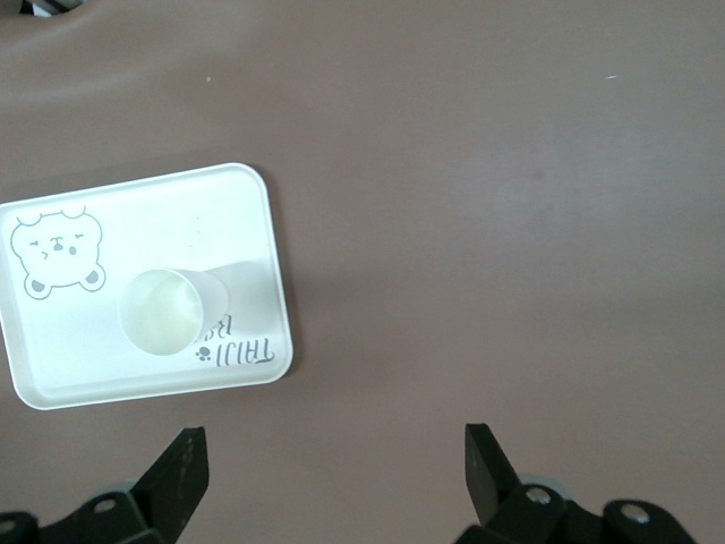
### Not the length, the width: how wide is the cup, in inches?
3.7

